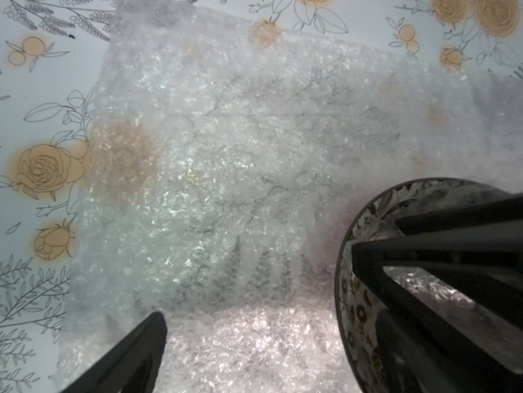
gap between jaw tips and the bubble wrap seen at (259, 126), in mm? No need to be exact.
104mm
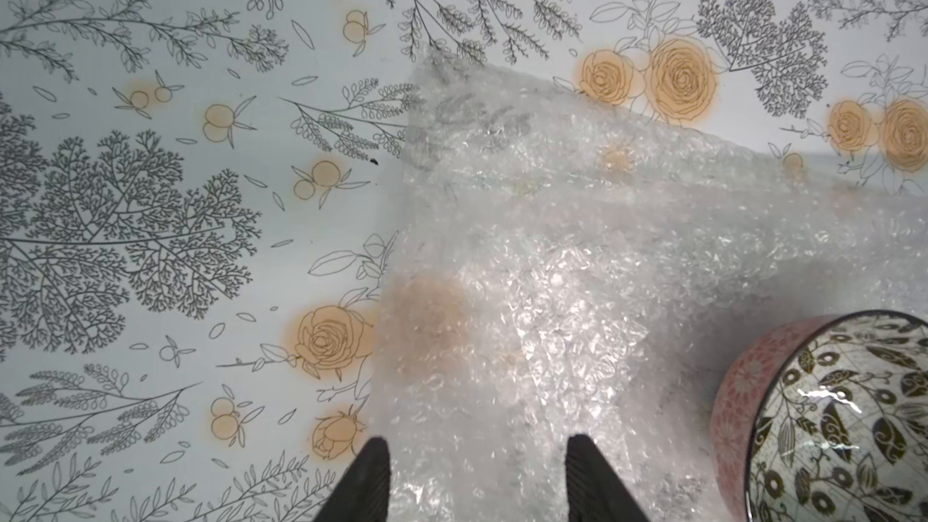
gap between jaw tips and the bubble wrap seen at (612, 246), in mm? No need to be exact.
134mm
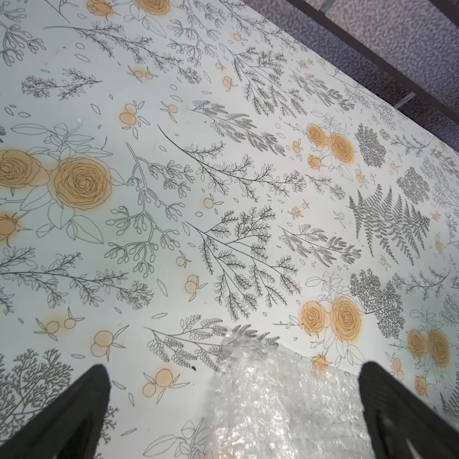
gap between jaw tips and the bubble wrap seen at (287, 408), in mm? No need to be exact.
146mm
